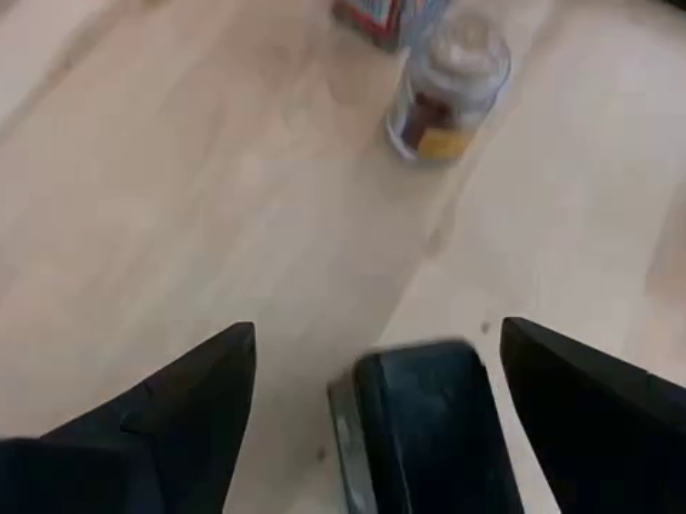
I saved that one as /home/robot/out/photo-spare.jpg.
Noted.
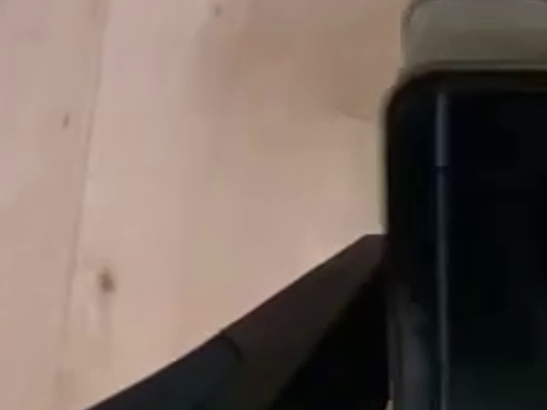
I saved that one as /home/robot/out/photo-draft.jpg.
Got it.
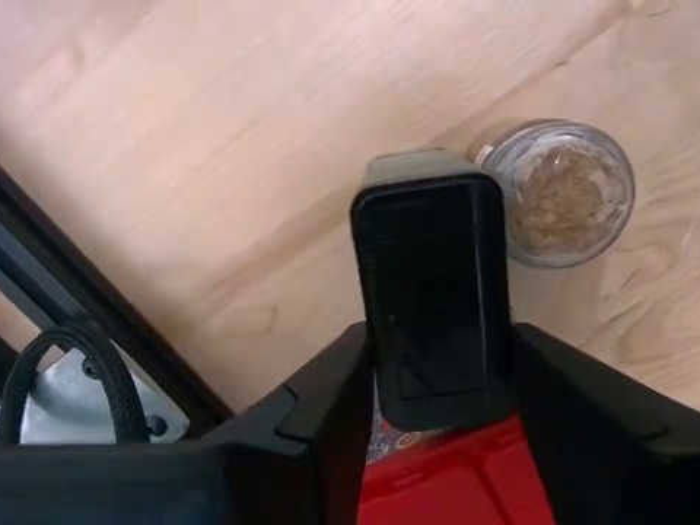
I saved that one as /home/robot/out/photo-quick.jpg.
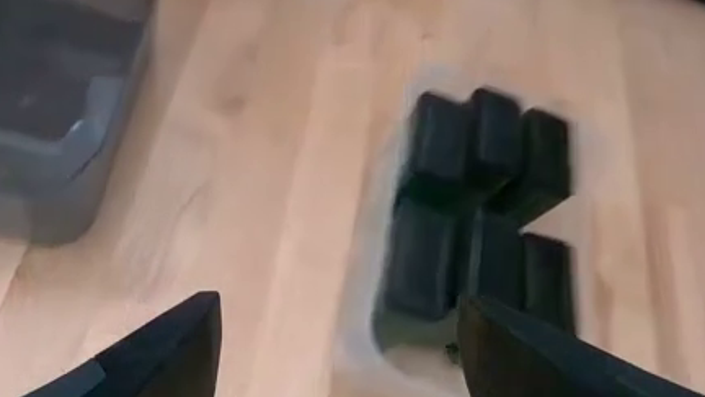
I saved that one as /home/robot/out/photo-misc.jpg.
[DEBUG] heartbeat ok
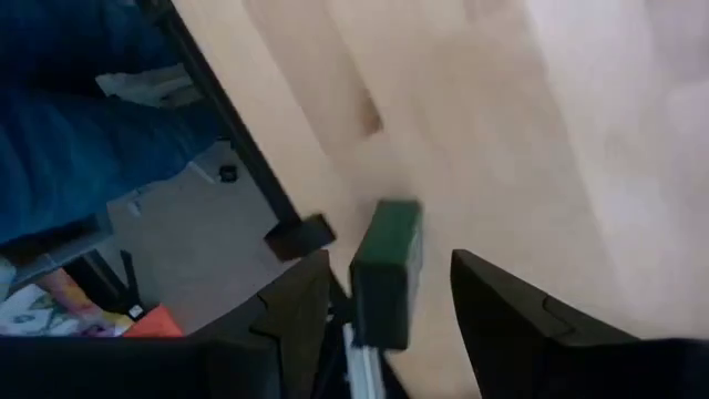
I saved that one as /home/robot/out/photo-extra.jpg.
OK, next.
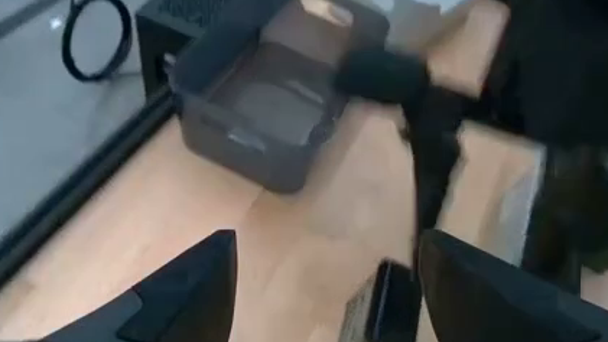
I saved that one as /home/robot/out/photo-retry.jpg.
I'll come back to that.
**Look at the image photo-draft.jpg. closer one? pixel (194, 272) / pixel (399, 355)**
Pixel (399, 355) is in front.

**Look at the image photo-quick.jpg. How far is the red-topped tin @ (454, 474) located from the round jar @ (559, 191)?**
It comes to 7 centimeters.

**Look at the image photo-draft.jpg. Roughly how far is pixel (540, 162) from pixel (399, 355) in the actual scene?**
Around 3 centimeters, point to point.

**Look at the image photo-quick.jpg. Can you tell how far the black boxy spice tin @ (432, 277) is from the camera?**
9 centimeters or so.

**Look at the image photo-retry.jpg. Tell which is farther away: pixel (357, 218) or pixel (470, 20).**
It's pixel (470, 20).

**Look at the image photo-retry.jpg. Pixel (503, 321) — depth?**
I'd say 7 centimeters.

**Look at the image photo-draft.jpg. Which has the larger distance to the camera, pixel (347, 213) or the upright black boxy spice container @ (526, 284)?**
It's pixel (347, 213).

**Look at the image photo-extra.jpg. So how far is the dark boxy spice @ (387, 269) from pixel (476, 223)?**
Just about 9 centimeters.

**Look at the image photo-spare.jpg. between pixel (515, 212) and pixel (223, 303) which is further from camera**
The more distant is pixel (515, 212).

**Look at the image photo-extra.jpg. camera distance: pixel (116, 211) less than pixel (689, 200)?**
no

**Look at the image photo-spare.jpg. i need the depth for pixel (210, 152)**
21 centimeters.

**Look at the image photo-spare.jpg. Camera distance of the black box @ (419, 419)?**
Around 10 centimeters.

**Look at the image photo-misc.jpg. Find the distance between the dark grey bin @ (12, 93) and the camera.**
32 centimeters, roughly.

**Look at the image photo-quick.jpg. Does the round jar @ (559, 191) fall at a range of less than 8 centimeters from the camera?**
no

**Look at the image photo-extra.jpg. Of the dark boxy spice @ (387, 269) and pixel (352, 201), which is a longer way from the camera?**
My answer is pixel (352, 201).

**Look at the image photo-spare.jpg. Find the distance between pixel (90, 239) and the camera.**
About 19 centimeters from the camera.

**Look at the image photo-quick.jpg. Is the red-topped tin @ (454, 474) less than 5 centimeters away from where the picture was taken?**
no

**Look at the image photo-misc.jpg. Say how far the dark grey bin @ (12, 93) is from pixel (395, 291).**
About 27 centimeters apart.

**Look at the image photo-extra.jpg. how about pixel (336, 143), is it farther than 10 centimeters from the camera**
yes

